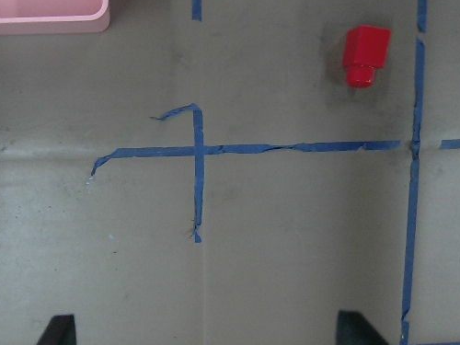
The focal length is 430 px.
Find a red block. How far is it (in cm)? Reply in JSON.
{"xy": [367, 41], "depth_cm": 42.2}
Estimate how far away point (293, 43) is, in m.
0.451
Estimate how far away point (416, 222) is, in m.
0.482
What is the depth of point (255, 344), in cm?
49.5
